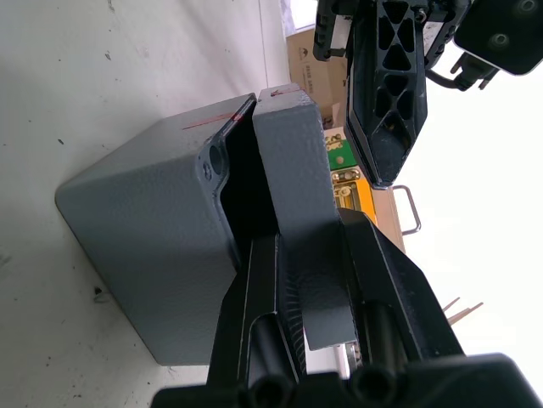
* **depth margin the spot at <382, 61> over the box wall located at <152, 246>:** 3.8 centimeters
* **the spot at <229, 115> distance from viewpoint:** 10.3 centimeters
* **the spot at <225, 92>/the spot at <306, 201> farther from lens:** The spot at <225, 92>
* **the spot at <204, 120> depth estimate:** 10.8 centimeters
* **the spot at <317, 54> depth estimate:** 16.6 centimeters
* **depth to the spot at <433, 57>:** 15.0 centimeters
